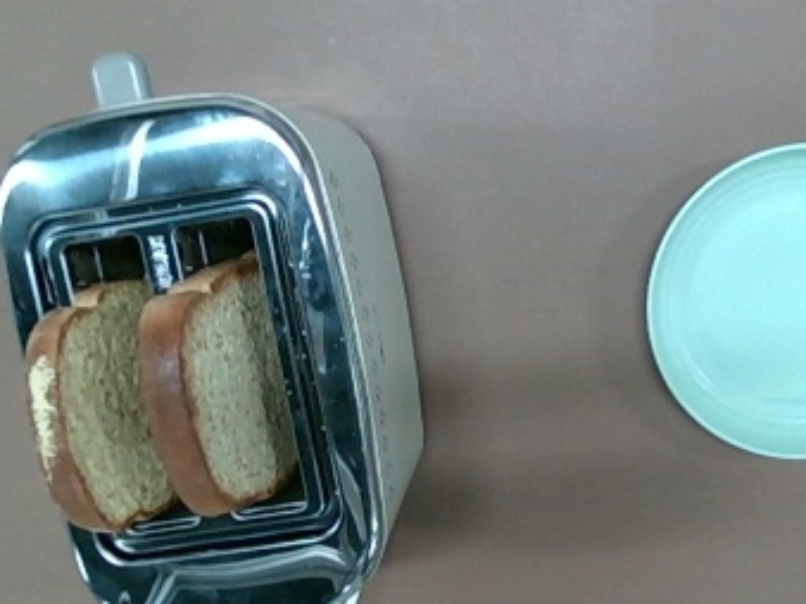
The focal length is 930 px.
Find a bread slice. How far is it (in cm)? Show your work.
Location: (210, 365)
Edge pixels: (190, 277), (239, 507)
Apparent size = sqrt((239 - 190)^2 + (507 - 277)^2) = 235 px
True size: about 10.3 cm
Depth = focal length * true size / apparent size = 930 * 10.3 / 235 = 40.8 cm
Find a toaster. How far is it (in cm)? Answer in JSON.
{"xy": [148, 186], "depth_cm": 40.7}
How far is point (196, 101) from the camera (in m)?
0.404
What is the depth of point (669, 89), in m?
0.574
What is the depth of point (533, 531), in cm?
62.2
